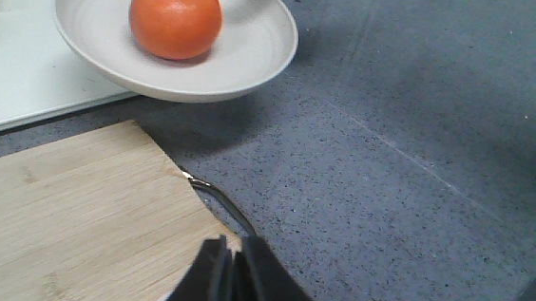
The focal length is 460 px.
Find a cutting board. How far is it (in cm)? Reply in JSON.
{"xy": [59, 238], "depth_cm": 29.4}
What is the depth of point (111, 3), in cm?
39.7
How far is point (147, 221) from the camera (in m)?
0.313
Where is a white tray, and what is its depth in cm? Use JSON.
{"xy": [13, 74], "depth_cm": 43.0}
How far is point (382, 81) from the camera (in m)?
0.550
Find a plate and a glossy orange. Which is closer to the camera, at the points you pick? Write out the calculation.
Plate: at (254, 47), depth ≈ 41.1 cm
Glossy orange: at (176, 9), depth ≈ 34.7 cm
Depths: 34.7 < 41.1
Closer to the camera: glossy orange
